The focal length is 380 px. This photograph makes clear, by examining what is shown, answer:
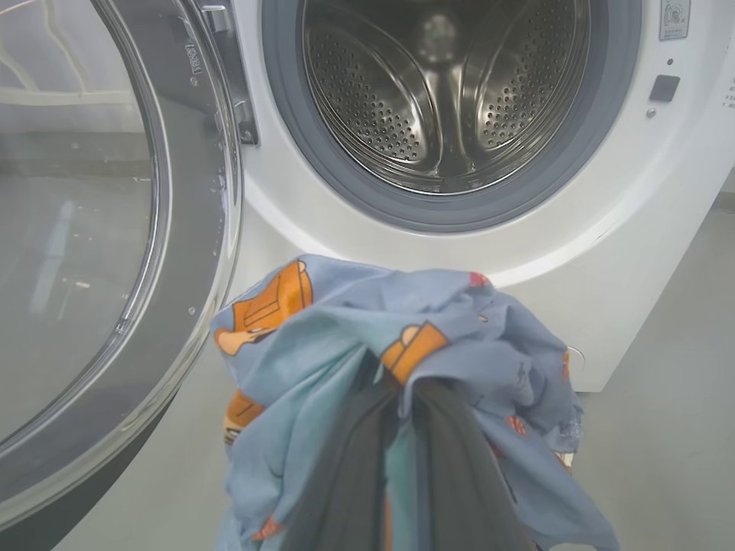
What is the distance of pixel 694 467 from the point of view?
18.29 inches

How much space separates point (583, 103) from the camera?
1.073 ft

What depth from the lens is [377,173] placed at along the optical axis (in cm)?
43.1

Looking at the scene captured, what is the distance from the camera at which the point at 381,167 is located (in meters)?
0.437

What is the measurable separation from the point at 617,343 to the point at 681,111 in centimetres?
30.2

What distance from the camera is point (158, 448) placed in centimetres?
54.4

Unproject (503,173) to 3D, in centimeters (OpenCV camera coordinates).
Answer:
(14.8, -11.2, 40.1)

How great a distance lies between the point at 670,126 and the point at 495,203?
0.577 ft

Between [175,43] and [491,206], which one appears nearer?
[175,43]

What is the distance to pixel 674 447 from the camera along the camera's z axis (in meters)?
0.489

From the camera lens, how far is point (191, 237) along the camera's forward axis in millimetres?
299

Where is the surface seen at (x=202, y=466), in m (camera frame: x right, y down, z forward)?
(-0.215, 0.251, 0.523)

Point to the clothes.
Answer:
(400, 329)

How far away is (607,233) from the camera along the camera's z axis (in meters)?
0.377

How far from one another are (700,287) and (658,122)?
0.671 meters

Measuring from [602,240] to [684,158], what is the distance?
108mm
